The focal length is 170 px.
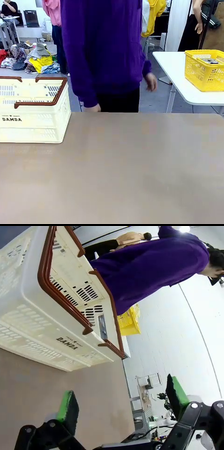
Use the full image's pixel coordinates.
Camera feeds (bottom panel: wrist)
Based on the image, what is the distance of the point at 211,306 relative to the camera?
3.96 m

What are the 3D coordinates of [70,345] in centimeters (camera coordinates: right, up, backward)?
(-9.2, -1.7, -36.6)

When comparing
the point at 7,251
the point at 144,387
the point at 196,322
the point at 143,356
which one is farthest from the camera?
the point at 143,356

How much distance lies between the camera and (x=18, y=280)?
21.4 cm

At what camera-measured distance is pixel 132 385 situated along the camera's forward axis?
15.143 ft

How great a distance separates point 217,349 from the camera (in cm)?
375.1

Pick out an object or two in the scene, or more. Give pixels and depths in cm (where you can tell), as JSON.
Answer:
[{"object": "yellow basket", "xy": [127, 321], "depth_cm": 149.9}, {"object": "person", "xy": [150, 268]}, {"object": "Shopping basket", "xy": [41, 320], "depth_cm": 25.9}, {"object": "bench", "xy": [10, 398], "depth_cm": 29.5}]

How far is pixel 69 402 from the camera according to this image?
11.3cm

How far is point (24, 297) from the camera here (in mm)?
205

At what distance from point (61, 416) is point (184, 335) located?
4.54m

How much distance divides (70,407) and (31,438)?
0.127 feet

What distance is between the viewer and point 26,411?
32.9cm

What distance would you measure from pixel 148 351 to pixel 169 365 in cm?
71.6

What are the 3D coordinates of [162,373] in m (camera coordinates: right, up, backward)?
(1.339, -0.936, -4.303)

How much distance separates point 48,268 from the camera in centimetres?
20.8

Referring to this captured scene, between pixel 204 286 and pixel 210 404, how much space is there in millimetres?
3189

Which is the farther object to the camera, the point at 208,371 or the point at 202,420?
the point at 208,371

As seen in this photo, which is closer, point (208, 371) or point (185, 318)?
point (208, 371)
